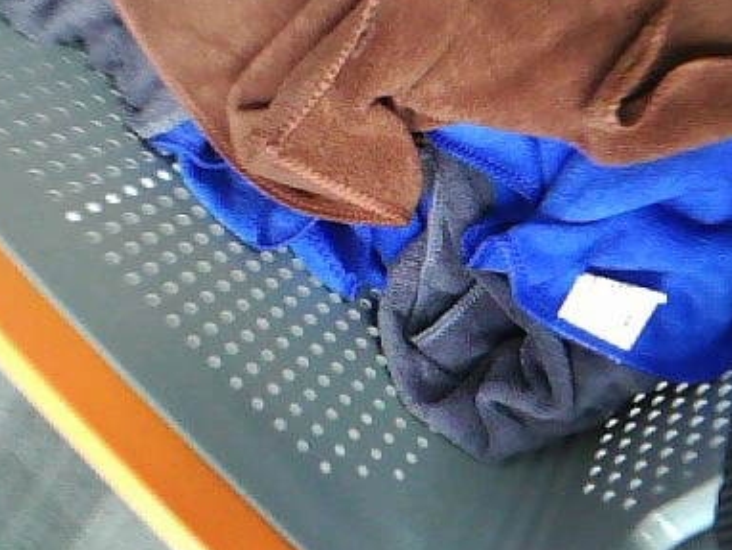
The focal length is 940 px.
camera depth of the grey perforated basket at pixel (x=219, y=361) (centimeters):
32.5
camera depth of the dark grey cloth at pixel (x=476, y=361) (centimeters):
36.9
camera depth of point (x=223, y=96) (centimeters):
36.2
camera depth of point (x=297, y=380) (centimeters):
34.2
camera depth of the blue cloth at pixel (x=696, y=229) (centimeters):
30.6
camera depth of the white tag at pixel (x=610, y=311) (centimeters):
32.4
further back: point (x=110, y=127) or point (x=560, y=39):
point (x=110, y=127)
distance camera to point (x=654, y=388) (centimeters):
34.5
